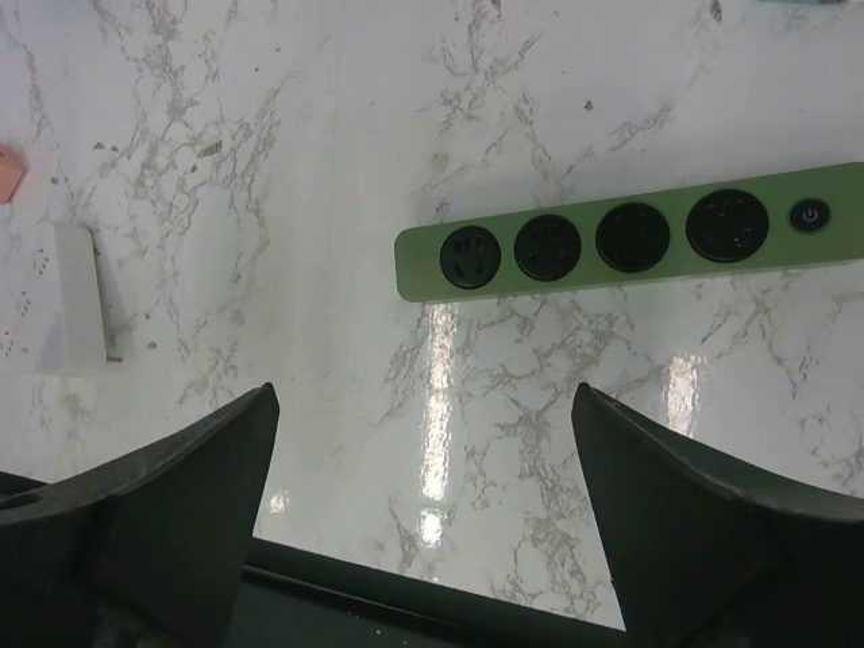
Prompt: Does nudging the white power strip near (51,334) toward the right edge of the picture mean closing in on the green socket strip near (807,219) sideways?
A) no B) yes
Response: B) yes

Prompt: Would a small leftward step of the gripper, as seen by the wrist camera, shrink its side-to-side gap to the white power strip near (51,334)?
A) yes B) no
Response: A) yes

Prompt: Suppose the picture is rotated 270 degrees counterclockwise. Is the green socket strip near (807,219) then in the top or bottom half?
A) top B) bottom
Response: B) bottom

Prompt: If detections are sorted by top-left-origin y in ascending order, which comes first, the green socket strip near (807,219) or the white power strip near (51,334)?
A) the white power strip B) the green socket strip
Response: B) the green socket strip

